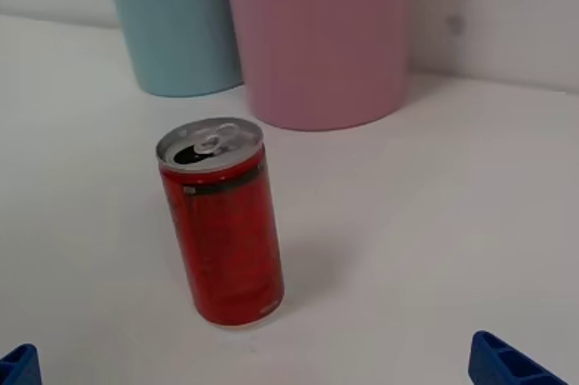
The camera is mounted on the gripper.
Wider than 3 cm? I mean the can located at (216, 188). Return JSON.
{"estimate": true}
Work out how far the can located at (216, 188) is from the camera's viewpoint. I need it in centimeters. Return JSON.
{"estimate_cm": 26.6}
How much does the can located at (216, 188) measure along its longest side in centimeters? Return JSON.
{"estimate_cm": 10.9}
